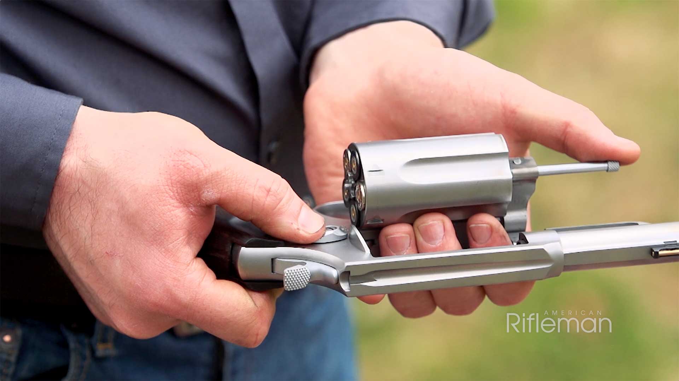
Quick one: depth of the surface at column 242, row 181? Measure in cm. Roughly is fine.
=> 41 cm
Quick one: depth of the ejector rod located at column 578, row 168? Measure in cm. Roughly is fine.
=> 44 cm
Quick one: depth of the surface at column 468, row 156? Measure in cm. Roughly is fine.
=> 43 cm
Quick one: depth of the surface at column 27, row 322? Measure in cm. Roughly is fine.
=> 46 cm
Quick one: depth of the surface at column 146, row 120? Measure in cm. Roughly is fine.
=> 40 cm
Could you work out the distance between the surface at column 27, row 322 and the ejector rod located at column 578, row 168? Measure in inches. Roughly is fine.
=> 10 in
